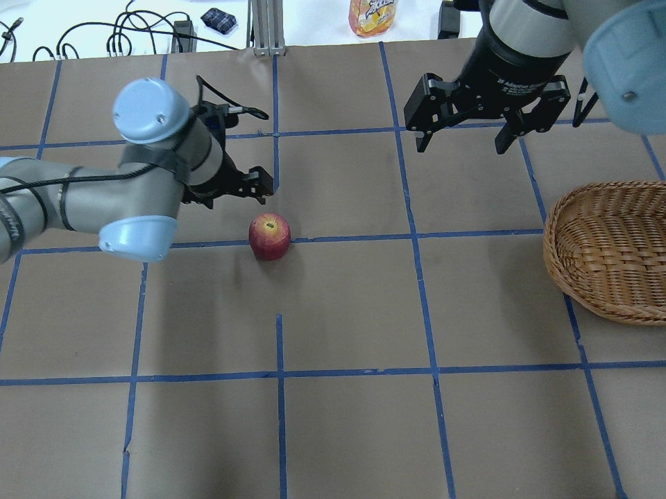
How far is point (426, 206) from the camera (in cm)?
89.9
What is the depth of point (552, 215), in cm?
81.0
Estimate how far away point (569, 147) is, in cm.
93.7
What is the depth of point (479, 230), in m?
0.869
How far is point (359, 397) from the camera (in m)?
0.766
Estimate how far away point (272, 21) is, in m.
0.980
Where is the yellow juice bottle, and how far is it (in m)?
(367, 19), 1.136 m
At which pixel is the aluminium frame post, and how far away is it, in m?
(265, 32), 1.008 m
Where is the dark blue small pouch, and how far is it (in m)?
(220, 21), 1.203 m
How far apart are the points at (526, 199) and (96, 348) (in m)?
0.815
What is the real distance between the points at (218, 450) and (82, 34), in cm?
106.7
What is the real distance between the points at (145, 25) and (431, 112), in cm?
94.8
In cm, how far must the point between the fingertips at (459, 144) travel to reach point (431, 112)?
6.5
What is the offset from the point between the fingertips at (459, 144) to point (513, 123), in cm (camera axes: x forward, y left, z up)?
-6.5, -2.9, 0.7
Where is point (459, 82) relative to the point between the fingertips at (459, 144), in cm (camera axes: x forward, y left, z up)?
-9.9, 4.0, 3.8
